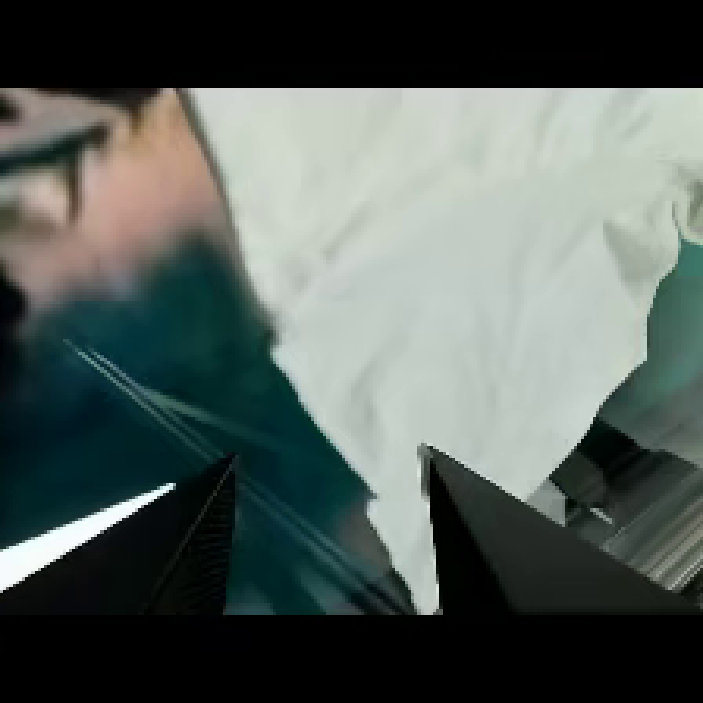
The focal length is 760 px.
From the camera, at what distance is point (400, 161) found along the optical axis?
0.24m

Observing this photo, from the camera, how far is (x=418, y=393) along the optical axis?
297 mm

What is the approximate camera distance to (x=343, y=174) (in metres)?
0.23

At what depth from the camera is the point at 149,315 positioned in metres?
0.21

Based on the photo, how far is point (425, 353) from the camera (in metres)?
0.29

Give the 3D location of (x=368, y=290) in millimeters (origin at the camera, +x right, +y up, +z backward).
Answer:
(14, 25, -259)

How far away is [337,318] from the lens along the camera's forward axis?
0.26 m

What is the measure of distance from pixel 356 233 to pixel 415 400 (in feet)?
0.27

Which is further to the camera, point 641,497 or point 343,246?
point 641,497

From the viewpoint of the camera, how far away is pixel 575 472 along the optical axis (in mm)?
461

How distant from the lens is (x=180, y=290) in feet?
0.71

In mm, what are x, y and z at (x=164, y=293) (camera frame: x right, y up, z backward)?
(-46, 20, -213)

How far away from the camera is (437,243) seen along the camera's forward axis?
0.27 m

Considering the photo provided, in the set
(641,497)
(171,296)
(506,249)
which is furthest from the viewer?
(641,497)

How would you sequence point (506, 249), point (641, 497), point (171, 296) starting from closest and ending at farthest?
point (171, 296)
point (506, 249)
point (641, 497)

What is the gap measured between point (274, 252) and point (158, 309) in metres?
0.04

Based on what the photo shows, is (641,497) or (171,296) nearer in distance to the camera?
(171,296)

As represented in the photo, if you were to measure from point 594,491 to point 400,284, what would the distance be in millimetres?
286

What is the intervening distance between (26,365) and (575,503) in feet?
1.26

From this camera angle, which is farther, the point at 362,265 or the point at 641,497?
the point at 641,497

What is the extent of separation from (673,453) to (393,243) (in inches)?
14.83

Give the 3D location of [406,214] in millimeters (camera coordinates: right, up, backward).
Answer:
(27, 51, -256)

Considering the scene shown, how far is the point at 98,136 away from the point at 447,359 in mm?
163
